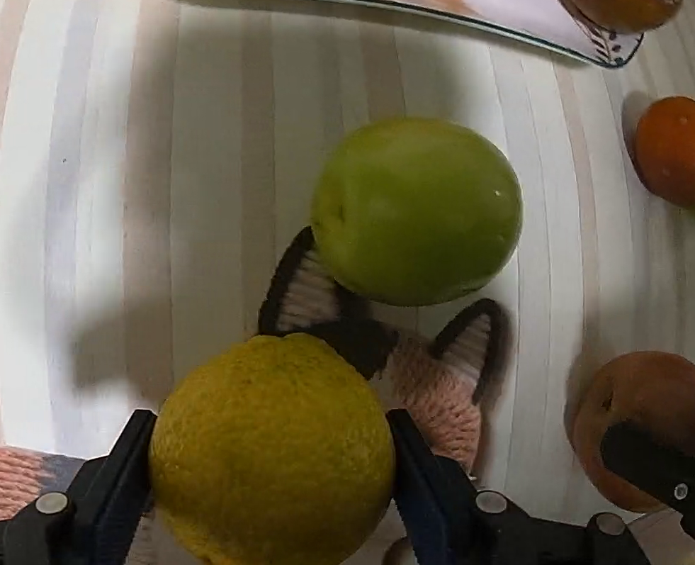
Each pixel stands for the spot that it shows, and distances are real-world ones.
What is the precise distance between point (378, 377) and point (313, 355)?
4.9 cm

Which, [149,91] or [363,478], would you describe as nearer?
[363,478]

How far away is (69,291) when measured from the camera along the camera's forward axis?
11.7cm

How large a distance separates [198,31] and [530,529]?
0.564 feet

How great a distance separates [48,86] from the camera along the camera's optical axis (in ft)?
0.38

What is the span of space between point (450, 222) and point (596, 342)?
12.1cm

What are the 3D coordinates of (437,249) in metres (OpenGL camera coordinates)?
(0.021, 0.008, -0.100)

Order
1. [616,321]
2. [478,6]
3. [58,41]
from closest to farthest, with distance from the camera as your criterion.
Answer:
[58,41] < [478,6] < [616,321]

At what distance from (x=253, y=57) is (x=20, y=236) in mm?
101

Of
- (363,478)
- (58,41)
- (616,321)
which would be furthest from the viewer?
(616,321)

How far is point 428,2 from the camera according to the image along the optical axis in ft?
0.45

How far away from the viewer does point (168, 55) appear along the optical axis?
0.13 metres

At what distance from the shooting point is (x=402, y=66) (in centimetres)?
14.9

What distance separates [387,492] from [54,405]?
4.25 inches

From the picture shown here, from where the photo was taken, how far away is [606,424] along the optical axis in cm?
13.7

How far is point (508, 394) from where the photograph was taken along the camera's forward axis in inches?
6.18

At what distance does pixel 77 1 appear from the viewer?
0.12m

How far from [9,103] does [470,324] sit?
186 millimetres

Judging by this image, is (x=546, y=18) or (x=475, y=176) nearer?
(x=475, y=176)

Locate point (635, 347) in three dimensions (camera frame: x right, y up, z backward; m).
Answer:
(0.144, -0.029, -0.179)

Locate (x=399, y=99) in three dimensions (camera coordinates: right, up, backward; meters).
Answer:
(0.021, 0.066, -0.148)

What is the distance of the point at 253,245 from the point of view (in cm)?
13.3

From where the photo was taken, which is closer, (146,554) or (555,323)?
(146,554)
